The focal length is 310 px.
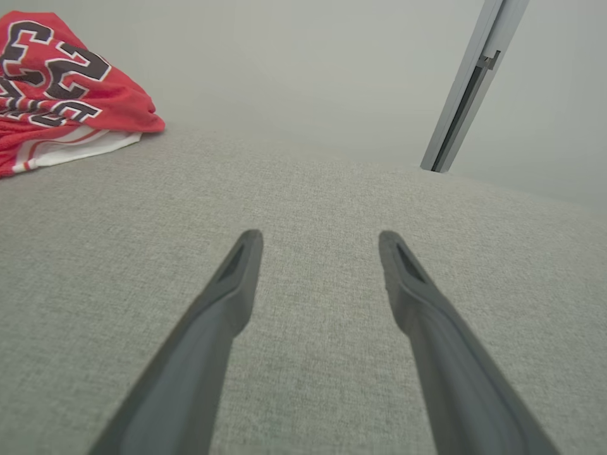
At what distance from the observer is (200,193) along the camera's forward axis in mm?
273

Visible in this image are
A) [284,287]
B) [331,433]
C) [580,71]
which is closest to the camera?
[331,433]

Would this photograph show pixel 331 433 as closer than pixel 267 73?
Yes

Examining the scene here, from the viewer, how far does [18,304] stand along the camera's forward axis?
177mm

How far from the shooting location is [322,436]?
141 mm

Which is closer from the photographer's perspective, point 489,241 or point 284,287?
point 284,287

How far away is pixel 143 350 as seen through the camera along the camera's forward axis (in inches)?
6.44

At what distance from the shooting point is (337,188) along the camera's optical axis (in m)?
0.307

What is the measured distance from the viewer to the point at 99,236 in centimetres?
22.1

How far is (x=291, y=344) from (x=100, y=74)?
321 millimetres

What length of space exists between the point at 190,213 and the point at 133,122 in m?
0.155

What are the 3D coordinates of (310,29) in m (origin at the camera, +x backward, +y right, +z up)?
(-0.563, 0.014, 0.371)

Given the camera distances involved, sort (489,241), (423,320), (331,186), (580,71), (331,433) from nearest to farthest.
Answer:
(423,320) < (331,433) < (489,241) < (331,186) < (580,71)

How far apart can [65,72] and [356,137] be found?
0.516m

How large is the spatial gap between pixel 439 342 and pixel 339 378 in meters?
0.111

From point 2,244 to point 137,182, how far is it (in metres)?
0.099

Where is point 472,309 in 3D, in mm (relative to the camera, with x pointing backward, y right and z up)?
(-200, 114, -56)

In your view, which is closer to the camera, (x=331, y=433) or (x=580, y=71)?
(x=331, y=433)

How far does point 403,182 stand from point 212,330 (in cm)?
31.7

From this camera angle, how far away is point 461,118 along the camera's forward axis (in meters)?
0.630

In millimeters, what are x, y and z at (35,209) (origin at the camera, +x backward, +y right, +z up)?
(-239, -198, 13)

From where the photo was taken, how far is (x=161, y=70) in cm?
65.2

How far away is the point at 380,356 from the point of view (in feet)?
0.560
